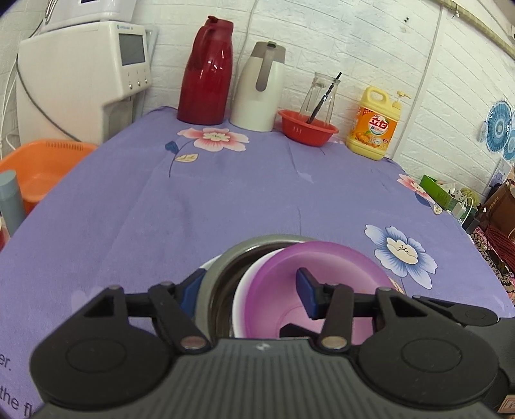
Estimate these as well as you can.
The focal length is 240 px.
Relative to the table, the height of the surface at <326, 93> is 15.4 centimeters.
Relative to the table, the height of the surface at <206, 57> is 17.5 centimeters.
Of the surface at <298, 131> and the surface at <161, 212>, the surface at <161, 212> is lower.
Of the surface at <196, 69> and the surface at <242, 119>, the surface at <196, 69> is higher.
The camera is 17.9 centimeters above the table.
